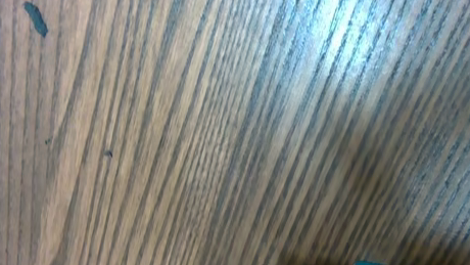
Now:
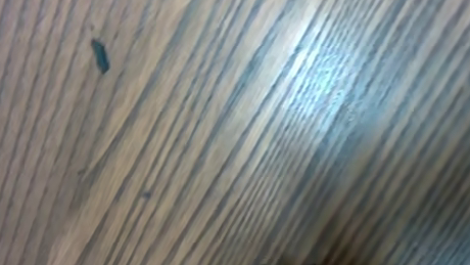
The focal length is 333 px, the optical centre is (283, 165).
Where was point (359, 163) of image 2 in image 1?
[301, 84]
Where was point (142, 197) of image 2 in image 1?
[105, 157]
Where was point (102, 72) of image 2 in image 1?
[42, 35]
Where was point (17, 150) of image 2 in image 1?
out of view
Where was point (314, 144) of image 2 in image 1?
[253, 72]
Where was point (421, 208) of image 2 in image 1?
[373, 122]
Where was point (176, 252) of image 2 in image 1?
[145, 205]
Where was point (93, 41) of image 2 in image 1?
[27, 4]
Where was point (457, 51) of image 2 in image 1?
out of view
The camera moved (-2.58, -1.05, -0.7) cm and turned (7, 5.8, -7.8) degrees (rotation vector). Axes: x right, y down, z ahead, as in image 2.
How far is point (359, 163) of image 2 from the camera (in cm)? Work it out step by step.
Same point in image 1: (301, 84)
Lens distortion: small
Corrected for the turn = (301, 84) rotated by (-7, -5.8, 7.8) degrees = (275, 127)
Parallax in x = 275 - 359 = -84 px
Pixels from centre = 275 - 283 = -8 px
Depth = (focal length * move right - pixels from centre * move ahead) / parallax = (333 * (-2.58) - (-8) * (-0.7)) / (-84) = (-859.14 - 5.6) / (-84) = -864.74 / (-84) = 10.3 cm
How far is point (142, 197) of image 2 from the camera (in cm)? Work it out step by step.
Same point in image 1: (105, 157)
Lens distortion: small
Corrected for the turn = (105, 157) rotated by (-7, -5.8, 7.8) degrees = (59, 170)
Parallax in x = 59 - 142 = -83 px
Pixels from centre = 59 - 283 = -224 px
Depth = (focal length * move right - pixels from centre * move ahead) / parallax = (333 * (-2.58) - (-224) * (-0.7)) / (-83) = (-859.14 - 156.8) / (-83) = -1015.94 / (-83) = 12.2 cm
